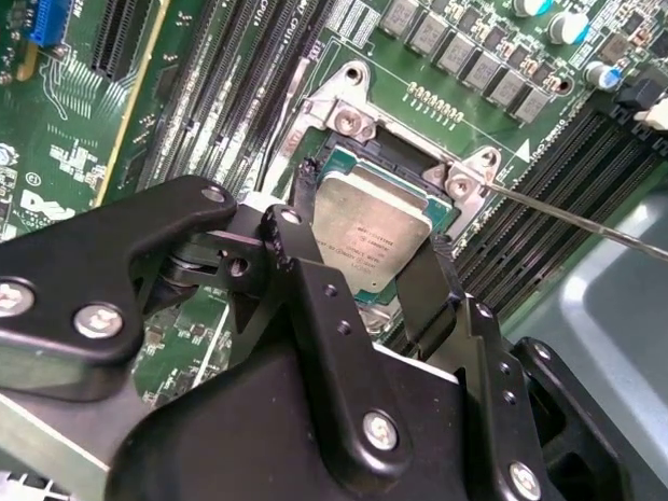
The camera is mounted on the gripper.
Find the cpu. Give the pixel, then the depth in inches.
(x=370, y=231), 5.7 in
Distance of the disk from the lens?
No disk in view, so I can't say.
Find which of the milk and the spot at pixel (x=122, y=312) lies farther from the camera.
I can't spot any milk.
